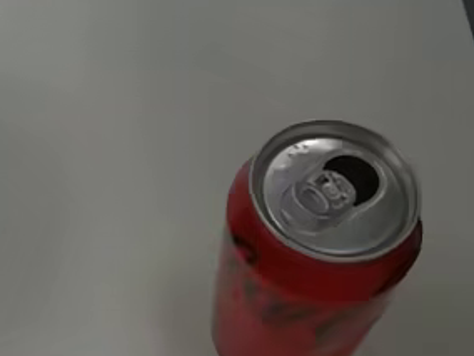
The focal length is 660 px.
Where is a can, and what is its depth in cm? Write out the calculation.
Pixel: (316, 238)
Endpoints: (222, 247), (406, 272)
Apparent size = √((406 − 222)² + (272 − 247)²) = 186 px
Actual size ≈ 6.2 cm
Distance = focal length × actual size ÷ apparent size = 660 × 6.2 ÷ 186 = 22.0 cm
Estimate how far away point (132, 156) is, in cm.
37.1
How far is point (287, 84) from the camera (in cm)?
40.2
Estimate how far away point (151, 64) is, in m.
0.409
